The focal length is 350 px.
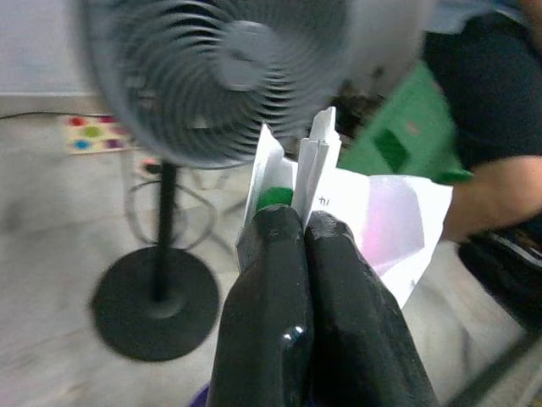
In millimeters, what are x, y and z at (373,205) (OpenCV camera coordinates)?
(35, 1, 122)

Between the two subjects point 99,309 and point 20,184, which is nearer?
point 99,309

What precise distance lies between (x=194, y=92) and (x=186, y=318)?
63.2 centimetres

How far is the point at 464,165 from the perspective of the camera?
0.77 m

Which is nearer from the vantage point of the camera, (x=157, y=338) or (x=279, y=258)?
(x=279, y=258)

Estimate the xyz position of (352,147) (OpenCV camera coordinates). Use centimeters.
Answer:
(26.8, -19.0, 116.6)

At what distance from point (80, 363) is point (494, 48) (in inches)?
42.41

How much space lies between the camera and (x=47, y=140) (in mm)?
1034

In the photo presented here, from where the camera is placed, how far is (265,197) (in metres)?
0.12

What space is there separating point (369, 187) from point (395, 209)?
1.2cm

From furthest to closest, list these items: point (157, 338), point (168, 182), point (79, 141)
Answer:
point (79, 141) → point (157, 338) → point (168, 182)

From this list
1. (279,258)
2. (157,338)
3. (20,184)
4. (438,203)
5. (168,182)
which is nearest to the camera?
(279,258)

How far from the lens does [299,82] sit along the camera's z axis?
0.37m

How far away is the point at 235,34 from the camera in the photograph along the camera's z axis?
29.4 cm

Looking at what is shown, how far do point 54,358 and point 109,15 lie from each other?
28.15 inches

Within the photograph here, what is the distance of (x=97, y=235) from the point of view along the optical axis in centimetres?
89.0

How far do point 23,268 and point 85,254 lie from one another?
12.9cm

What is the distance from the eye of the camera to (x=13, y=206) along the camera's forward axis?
873mm

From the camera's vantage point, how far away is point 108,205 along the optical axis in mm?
954

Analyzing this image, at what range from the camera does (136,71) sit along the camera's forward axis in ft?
0.92

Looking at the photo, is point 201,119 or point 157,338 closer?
point 201,119

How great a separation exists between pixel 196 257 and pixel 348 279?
0.88m

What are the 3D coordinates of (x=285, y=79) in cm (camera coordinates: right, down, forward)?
(1.3, -12.9, 35.4)
